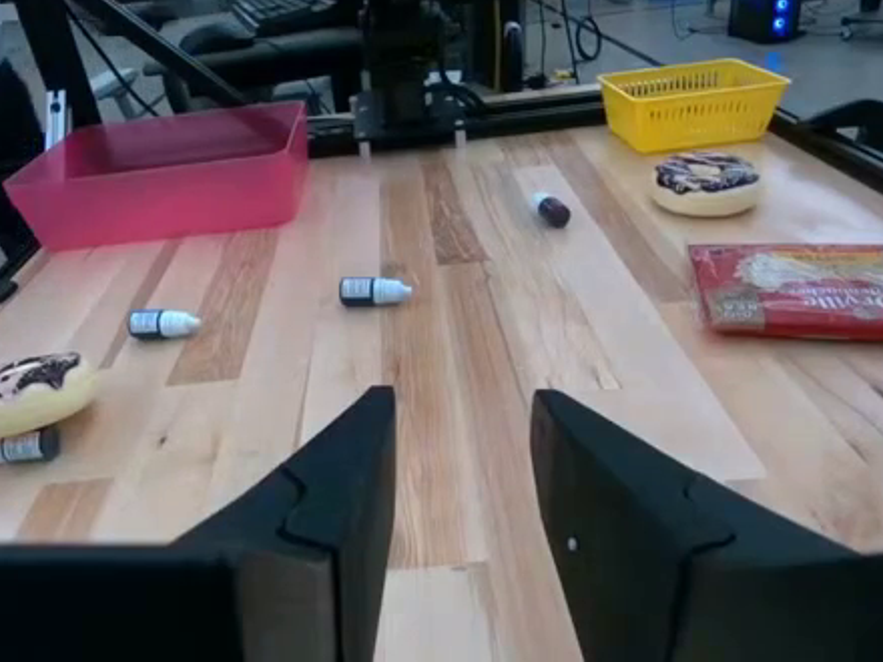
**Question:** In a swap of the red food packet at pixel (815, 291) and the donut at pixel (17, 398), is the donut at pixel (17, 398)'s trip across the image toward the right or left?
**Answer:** Right

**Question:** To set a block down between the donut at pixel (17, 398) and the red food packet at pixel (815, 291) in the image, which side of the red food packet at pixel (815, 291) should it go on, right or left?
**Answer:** Left

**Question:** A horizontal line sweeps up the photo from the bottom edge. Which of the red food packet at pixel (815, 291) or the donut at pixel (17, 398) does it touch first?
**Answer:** The donut

